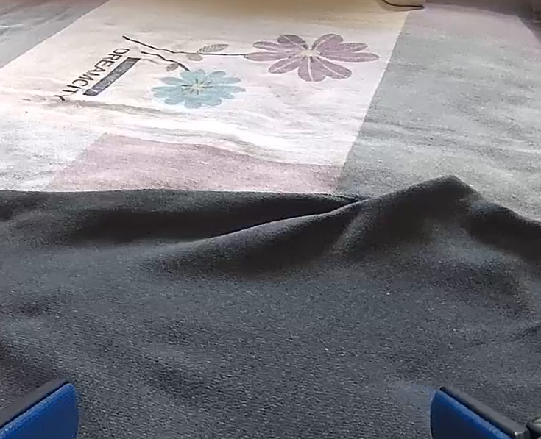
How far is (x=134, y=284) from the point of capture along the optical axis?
24.5 centimetres

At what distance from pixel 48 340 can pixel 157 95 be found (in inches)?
9.69

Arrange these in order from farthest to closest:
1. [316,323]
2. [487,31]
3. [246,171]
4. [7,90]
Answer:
[487,31] > [7,90] > [246,171] > [316,323]

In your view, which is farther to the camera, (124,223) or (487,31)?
(487,31)

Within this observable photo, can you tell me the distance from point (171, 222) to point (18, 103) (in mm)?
234

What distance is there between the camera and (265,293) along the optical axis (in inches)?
9.60

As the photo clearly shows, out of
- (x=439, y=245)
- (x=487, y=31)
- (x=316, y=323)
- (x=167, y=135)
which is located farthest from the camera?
(x=487, y=31)

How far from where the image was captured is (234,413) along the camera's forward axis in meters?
0.197

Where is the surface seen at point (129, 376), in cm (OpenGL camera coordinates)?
(-5.5, -6.1, -20.4)

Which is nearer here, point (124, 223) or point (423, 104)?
point (124, 223)

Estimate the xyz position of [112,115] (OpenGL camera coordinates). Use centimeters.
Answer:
(-11.8, 7.9, -39.6)

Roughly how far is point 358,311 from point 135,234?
118 millimetres

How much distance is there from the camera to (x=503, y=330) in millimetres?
227

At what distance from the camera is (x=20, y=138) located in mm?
373

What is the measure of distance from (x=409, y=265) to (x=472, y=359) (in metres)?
0.057

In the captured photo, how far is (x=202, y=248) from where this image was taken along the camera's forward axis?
0.851 ft

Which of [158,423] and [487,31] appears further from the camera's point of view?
[487,31]

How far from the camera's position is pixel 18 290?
24.3 centimetres

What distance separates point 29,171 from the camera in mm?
340

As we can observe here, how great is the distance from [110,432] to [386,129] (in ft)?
0.883

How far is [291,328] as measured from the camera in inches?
9.02

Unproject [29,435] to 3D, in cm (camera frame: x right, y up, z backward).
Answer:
(-4.8, -4.2, -9.6)

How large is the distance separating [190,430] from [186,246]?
9.8cm
